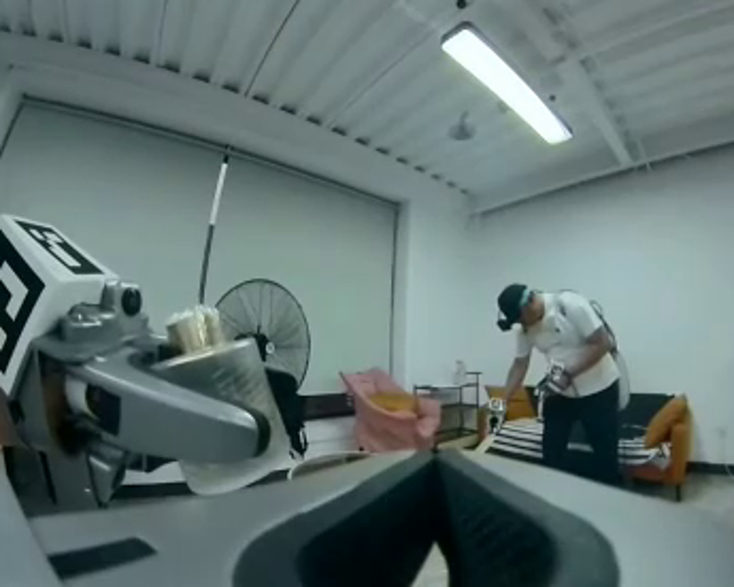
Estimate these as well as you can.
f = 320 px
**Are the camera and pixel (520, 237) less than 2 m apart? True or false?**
false

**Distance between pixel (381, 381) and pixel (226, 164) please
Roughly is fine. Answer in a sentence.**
My estimate is 2.3 m.

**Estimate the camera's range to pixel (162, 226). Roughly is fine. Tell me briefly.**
About 2.3 m.

